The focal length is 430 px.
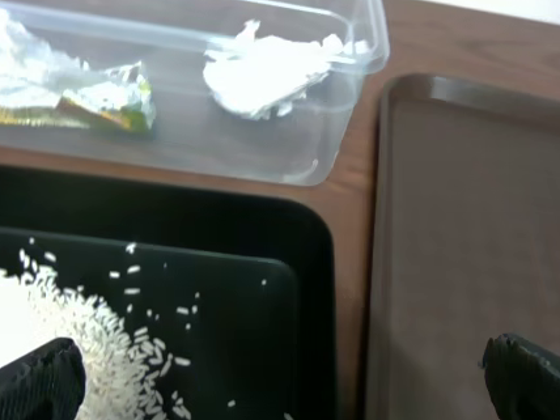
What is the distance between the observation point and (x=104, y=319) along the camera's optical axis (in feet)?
0.659

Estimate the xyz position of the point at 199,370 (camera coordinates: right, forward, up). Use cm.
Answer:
(-3.6, 19.1, -7.2)

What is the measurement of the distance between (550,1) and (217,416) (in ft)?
1.922

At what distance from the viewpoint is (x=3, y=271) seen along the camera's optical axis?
210 millimetres

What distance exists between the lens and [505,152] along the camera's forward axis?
0.330 metres

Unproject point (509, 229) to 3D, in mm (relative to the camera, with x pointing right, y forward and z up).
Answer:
(150, 275, -13)

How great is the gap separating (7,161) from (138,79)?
10.8 cm

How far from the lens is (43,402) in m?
0.081

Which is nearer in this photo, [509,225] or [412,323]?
[412,323]

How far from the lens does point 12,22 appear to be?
0.667 ft

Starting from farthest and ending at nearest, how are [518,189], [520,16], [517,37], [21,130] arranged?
1. [520,16]
2. [517,37]
3. [518,189]
4. [21,130]

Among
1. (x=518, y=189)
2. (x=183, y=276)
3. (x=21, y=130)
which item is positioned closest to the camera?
(x=183, y=276)

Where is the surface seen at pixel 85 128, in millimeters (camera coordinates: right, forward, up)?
(-117, 256, 49)

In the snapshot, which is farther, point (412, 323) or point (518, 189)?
point (518, 189)

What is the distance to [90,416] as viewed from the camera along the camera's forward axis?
0.172m

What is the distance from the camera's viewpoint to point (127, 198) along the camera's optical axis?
216 millimetres

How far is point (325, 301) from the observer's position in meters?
0.190

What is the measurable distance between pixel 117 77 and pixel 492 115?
11.86 inches

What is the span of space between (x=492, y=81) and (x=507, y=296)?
25.1 cm

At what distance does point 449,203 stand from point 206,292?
0.563 feet

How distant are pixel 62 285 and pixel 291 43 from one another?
206 millimetres

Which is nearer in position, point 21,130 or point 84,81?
point 84,81

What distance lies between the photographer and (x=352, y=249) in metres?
0.249
